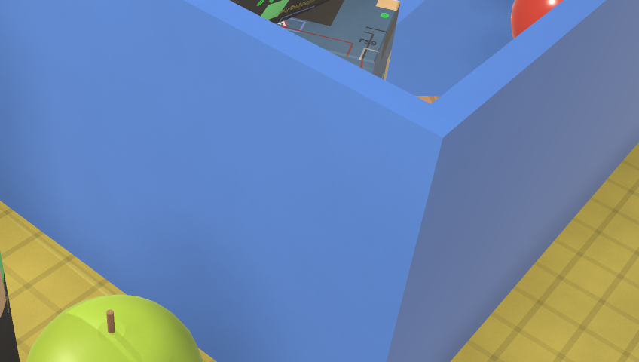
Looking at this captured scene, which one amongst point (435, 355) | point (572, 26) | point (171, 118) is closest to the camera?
point (572, 26)

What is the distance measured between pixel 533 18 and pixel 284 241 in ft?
0.99

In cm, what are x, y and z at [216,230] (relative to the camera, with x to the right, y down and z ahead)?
(-3.9, 1.9, 34.1)

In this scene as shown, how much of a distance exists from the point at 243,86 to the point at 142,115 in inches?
2.41

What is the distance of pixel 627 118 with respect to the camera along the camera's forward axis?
475 millimetres

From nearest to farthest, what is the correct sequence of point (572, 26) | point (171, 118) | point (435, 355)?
point (572, 26)
point (171, 118)
point (435, 355)

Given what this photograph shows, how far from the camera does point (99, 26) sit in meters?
0.33

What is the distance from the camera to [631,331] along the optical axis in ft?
1.41

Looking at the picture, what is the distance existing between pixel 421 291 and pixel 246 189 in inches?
2.80

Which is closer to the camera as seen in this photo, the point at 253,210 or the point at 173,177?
the point at 253,210

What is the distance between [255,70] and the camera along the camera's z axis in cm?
28.3

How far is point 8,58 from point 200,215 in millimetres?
113

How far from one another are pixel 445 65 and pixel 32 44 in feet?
0.99

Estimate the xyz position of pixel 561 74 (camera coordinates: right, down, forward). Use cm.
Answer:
(8.7, -3.8, 31.9)

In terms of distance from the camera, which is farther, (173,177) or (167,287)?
(167,287)

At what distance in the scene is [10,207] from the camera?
0.45 meters

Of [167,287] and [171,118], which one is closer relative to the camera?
[171,118]

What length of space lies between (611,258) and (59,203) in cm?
28.1

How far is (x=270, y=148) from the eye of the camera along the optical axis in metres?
0.30

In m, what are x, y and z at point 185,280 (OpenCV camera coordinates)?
(-0.056, 0.042, 0.374)

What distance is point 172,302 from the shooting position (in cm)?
39.0

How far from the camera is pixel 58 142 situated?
38.5 centimetres

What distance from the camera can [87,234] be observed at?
409mm
